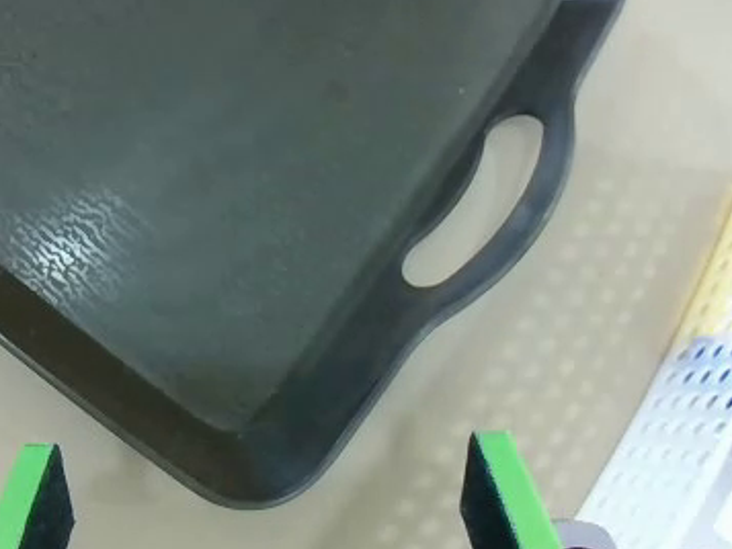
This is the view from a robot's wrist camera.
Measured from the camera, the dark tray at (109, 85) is 251 millimeters away.
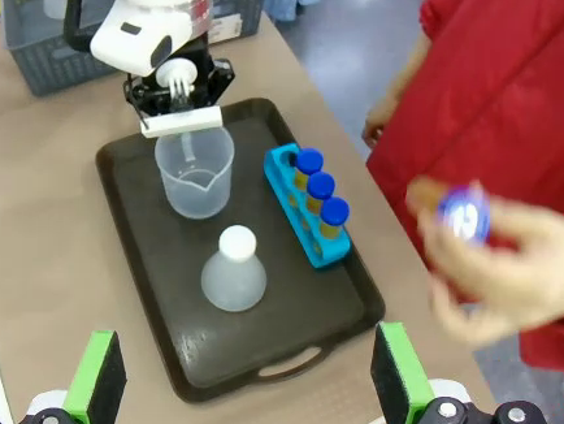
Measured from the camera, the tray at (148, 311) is 552 millimeters away.
